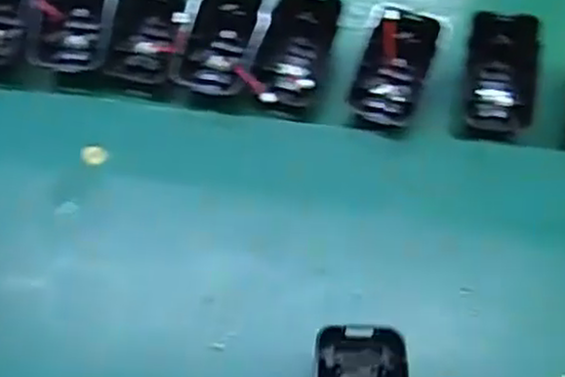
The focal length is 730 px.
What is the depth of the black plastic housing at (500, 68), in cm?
43.7
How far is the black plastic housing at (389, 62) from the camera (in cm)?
43.4
